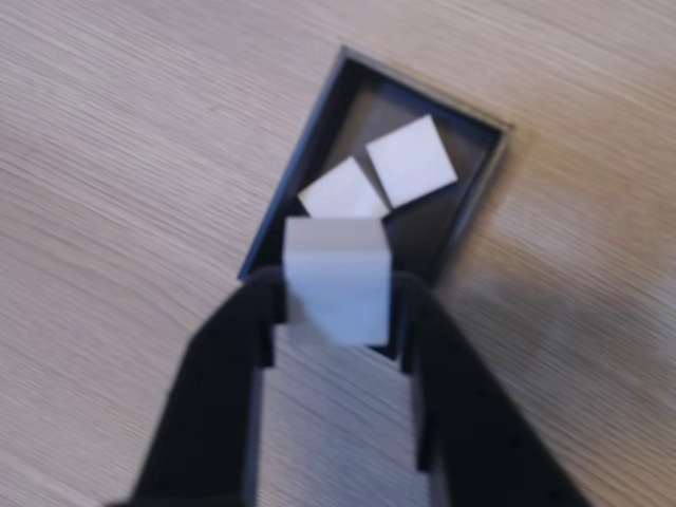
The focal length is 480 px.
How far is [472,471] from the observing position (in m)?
0.064

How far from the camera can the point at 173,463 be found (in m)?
0.065

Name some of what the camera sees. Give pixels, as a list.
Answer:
- block (336, 279)
